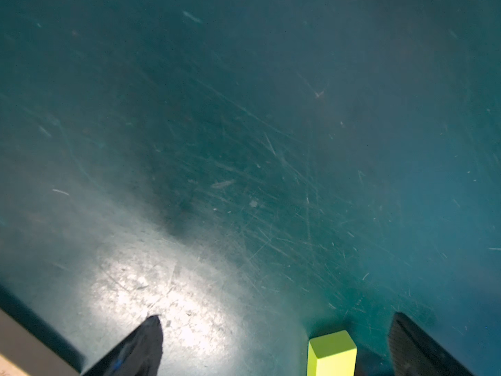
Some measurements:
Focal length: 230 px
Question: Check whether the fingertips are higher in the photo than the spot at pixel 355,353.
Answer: Yes.

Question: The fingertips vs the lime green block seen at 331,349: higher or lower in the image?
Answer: Higher.

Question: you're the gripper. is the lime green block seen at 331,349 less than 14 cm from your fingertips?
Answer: Yes.

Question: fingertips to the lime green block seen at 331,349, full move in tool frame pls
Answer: Right: 3.6 cm; down: 8.1 cm; forward: 2.7 cm.

